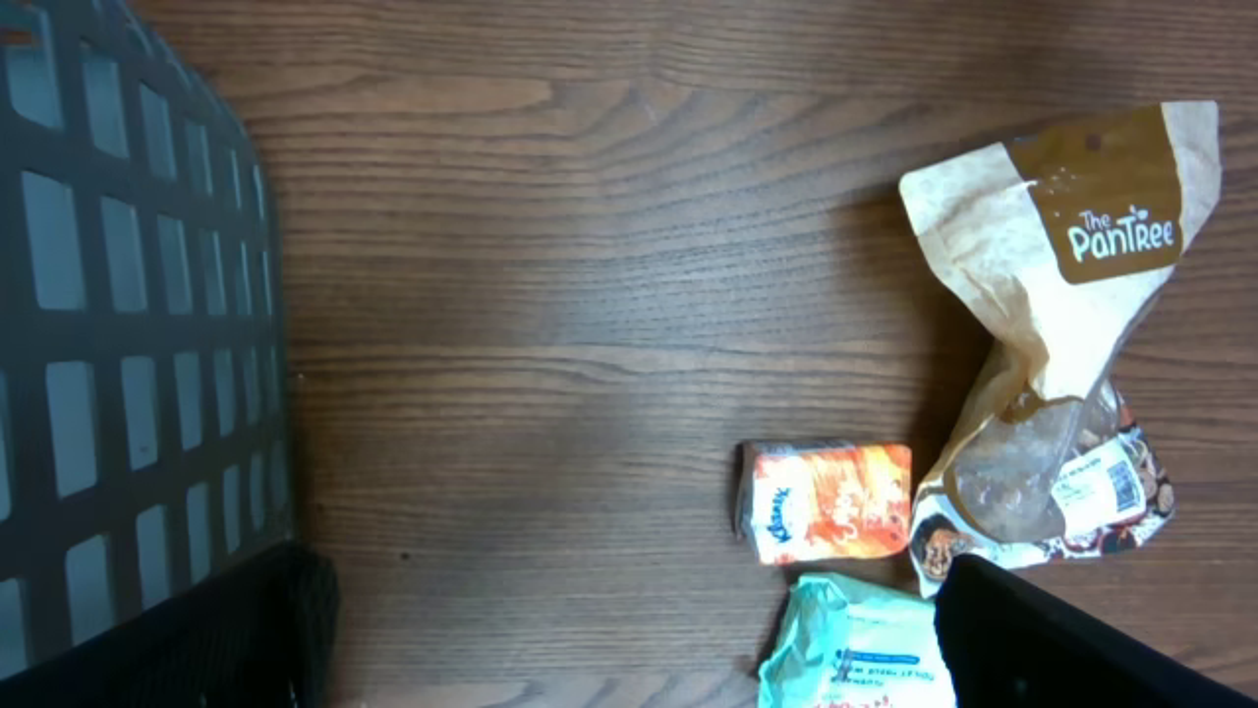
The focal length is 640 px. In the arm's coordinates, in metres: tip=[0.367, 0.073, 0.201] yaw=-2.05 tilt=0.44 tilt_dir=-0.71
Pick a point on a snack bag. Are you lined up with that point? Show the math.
Snack bag: pixel (1058, 217)
Spot straight below the gripper: (581, 415)
Error right in the picture ≈ 0.183 m
Error up in the picture ≈ 0.085 m
Picture right, in the arm's axes = (cos(yaw), sin(yaw)) = (cos(-2.05), sin(-2.05)) = (-0.461, -0.887)
Picture up, in the arm's axes = (-sin(yaw), cos(yaw)) = (0.887, -0.461)
Move = error right × picture right + error up × picture up = 0.183 × (-0.461, -0.887) + 0.085 × (0.887, -0.461) = (-0.009, -0.202) m
Target = tip + move = (0.367, 0.073) + (-0.009, -0.202) = (0.358, -0.129) m
Length of the move = √((-0.009)² + (-0.202)²) = 0.202 m
Lined up (within 0.02 m)? 0.202 ≥ 0.02, so no
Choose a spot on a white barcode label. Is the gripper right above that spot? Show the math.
White barcode label: pixel (1097, 492)
Spot straight below the gripper: (581, 415)
Error right in the picture ≈ 0.246 m
Error up in the picture ≈ -0.036 m
Picture right, in the arm's axes = (cos(yaw), sin(yaw)) = (cos(-2.05), sin(-2.05)) = (-0.461, -0.887)
Picture up, in the arm's axes = (-sin(yaw), cos(yaw)) = (0.887, -0.461)
Move = error right × picture right + error up × picture up = 0.246 × (-0.461, -0.887) + (-0.036) × (0.887, -0.461) = (-0.145, -0.202) m
Target = tip + move = (0.367, 0.073) + (-0.145, -0.202) = (0.222, -0.129) m
Length of the move = √((-0.145)² + (-0.202)²) = 0.249 m
Lined up (within 0.02 m)? 0.249 ≥ 0.02, so no
